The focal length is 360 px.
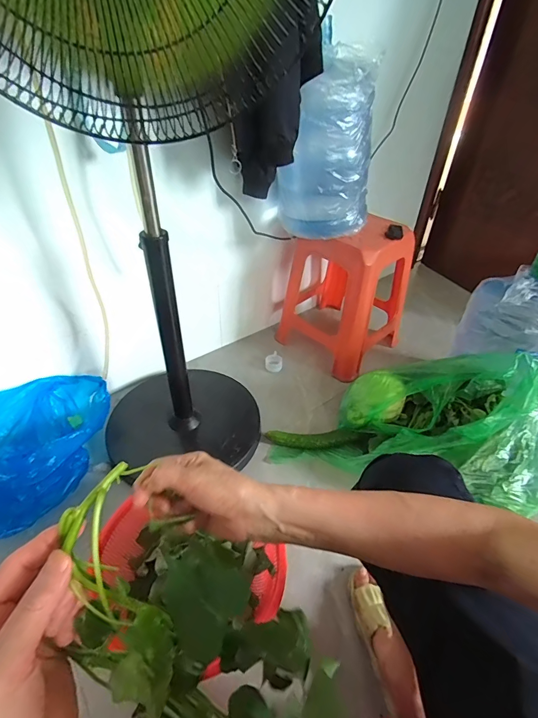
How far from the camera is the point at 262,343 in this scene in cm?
138.7

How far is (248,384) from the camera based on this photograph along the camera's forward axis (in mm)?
1116

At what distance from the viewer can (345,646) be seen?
2.190ft

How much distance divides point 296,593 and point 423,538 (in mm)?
500

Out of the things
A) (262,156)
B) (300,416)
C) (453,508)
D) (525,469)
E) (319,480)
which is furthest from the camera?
(300,416)

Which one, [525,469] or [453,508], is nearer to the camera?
[453,508]

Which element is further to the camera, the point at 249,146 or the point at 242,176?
the point at 242,176

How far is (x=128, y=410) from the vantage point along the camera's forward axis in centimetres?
98.0

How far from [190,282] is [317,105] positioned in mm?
566

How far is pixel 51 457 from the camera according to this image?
2.607ft

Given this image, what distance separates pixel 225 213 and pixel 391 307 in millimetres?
664

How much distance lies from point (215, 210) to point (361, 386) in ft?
2.06

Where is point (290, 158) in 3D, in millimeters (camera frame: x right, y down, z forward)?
(49, -455, 830)

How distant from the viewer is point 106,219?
861mm

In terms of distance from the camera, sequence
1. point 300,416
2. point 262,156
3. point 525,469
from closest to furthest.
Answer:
point 525,469 < point 262,156 < point 300,416

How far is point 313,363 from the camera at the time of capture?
1264mm

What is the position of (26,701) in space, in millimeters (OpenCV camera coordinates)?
(-131, 184, 197)

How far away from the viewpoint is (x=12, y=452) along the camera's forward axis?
780 mm

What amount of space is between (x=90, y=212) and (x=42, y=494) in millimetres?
618

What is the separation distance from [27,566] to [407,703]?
0.62 meters

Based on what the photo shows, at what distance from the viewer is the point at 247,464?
957mm

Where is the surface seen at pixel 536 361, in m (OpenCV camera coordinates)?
(0.553, 0.004, 0.755)

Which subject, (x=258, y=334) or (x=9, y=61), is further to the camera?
(x=258, y=334)
